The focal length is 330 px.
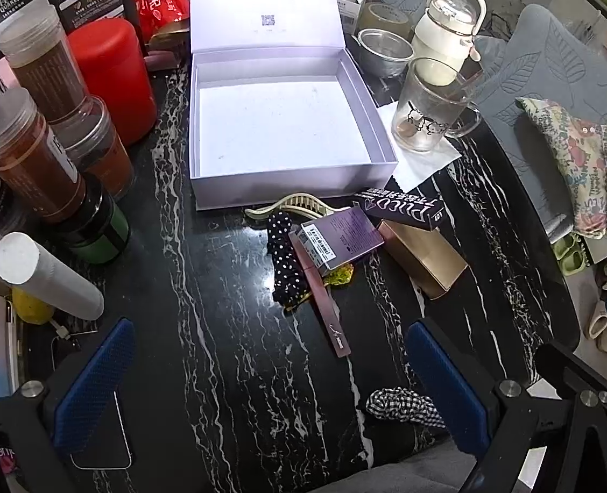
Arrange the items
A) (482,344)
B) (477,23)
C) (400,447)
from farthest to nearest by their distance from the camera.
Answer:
1. (477,23)
2. (482,344)
3. (400,447)

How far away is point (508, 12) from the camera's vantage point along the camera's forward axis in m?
1.344

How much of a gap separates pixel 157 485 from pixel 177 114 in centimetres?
44.6

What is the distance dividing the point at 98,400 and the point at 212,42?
1.462 ft

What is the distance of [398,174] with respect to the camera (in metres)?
0.400

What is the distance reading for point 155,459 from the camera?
0.241 metres

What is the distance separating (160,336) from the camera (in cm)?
29.0

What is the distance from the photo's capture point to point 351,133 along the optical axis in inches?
16.37

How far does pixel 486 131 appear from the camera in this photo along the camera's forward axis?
0.470 meters

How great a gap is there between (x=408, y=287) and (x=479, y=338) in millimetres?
109

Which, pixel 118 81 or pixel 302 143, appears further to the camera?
pixel 302 143

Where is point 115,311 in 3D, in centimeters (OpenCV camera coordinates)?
(-18.7, 6.9, 29.1)

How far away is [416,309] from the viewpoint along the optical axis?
0.336 m

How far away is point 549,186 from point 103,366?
70.1 cm

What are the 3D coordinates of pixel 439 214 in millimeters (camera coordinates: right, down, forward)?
(122, -27, 276)

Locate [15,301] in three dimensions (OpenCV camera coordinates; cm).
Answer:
(-27.7, 6.2, 22.8)

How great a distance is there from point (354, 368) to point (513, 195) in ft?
1.142

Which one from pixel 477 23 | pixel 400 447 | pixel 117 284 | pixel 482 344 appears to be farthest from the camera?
pixel 477 23

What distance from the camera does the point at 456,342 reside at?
326mm

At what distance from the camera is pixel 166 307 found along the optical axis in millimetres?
302

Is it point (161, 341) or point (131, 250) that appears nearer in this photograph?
point (161, 341)

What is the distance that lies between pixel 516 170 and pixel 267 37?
1.761 ft

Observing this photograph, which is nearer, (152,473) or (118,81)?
(152,473)
